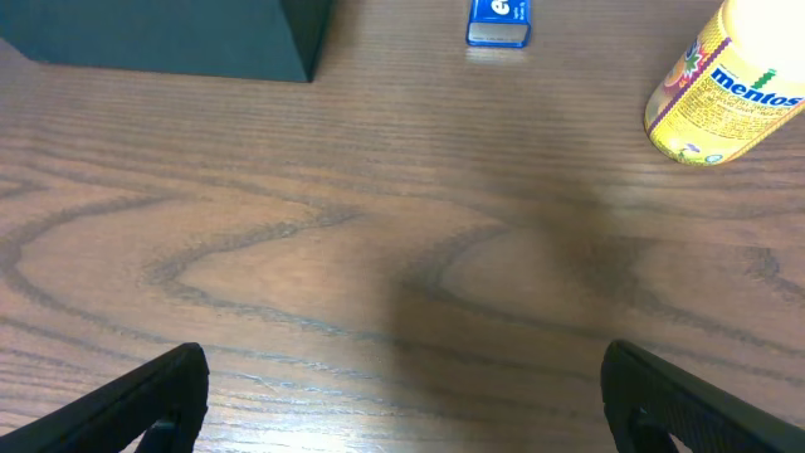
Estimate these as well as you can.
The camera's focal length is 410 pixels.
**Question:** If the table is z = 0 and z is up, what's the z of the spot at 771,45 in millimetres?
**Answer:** Around 78 millimeters

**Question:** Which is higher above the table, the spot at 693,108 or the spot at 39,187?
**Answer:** The spot at 693,108

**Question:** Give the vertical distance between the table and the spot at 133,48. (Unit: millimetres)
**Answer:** Around 21 millimeters

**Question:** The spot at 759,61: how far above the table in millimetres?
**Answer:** Around 71 millimeters

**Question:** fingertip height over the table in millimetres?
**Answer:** Around 104 millimeters

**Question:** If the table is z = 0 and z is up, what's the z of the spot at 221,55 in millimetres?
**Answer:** Around 21 millimeters

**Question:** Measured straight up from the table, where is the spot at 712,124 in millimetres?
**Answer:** Around 36 millimeters

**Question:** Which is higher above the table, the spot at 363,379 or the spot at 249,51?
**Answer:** The spot at 249,51

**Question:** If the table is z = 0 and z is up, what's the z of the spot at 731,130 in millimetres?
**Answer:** Around 36 millimeters

